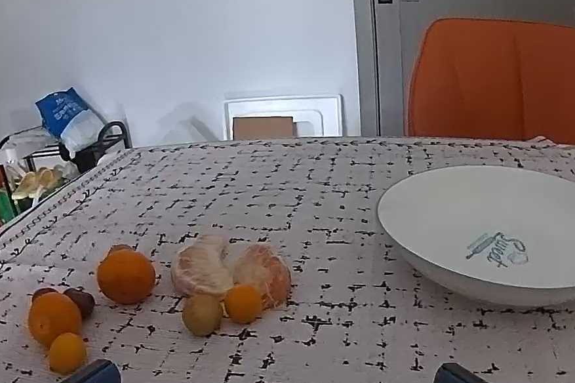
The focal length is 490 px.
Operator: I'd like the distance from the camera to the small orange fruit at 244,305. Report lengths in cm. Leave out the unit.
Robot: 31.9
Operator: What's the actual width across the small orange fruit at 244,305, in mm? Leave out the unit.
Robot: 26
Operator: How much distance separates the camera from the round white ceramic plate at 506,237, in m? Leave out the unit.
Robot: 0.374
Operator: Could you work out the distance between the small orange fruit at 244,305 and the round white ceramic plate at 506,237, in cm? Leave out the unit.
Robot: 22.3
